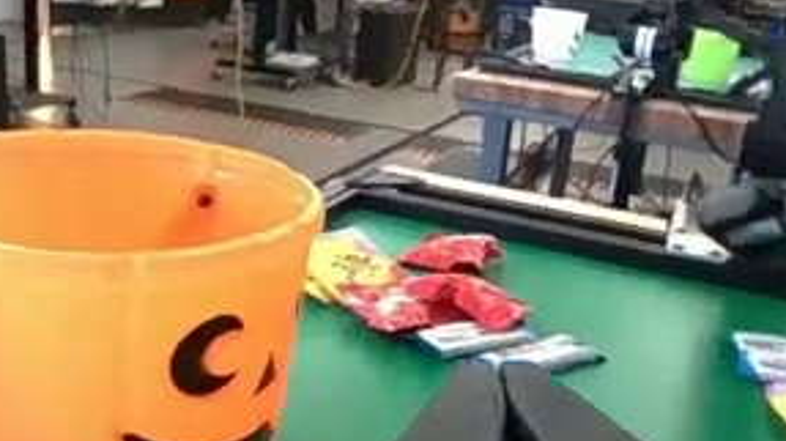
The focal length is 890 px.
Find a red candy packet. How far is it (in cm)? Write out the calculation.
Pixel: (453, 253)
Opposite edges: (409, 253), (502, 253)
Size in pixels = 502 - 409 = 93 px
True size ~ 7.6 cm
Distance from the camera = focal length * true size / size in pixels = 890 * 7.6 / 93 = 72.7 cm
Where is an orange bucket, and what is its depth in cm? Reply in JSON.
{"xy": [50, 382], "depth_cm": 29.4}
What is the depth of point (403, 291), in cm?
60.4
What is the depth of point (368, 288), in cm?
60.7
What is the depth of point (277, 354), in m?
0.354
